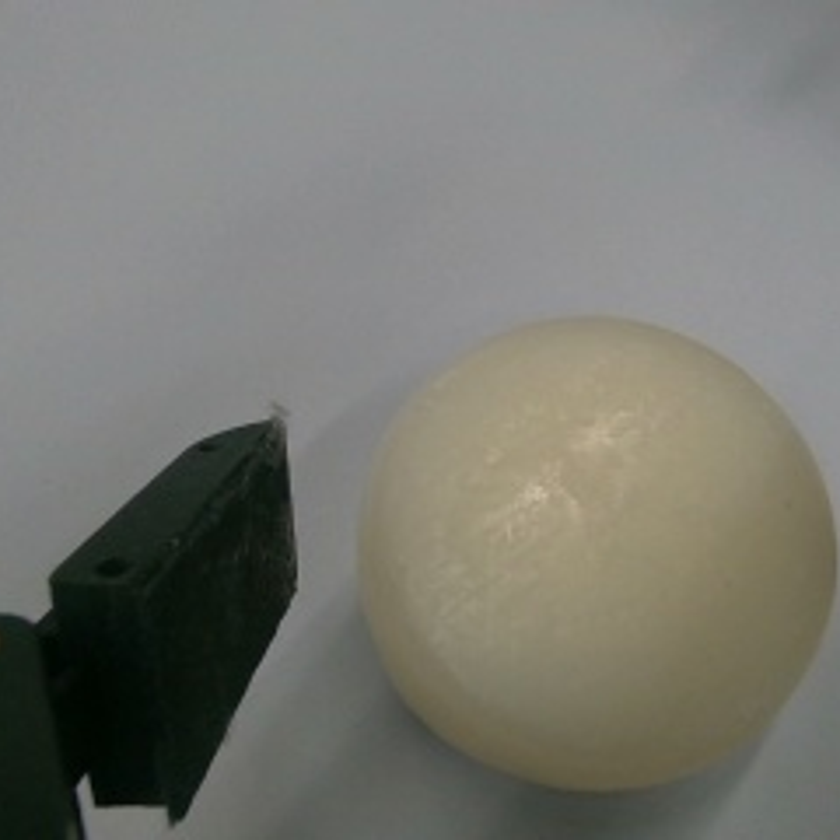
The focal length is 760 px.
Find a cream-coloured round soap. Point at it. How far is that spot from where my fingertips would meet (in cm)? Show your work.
Where the fingertips would meet: at (562, 470), depth ≈ 11.4 cm
Cream-coloured round soap: at (596, 544), depth ≈ 9.8 cm
Forward = object depth - fingertip depth = 9.8 - 11.4 = -1.6 cm
Right of the fingertips ≈ 0.3 cm
Down from the fingertips ≈ 0.8 cm
Distance = √(forward² + right² + down²) = √((-1.6)² + 0.3² + 0.8²) = 1.8 cm
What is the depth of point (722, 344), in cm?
15.4
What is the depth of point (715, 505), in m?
0.100
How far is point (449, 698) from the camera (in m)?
0.096
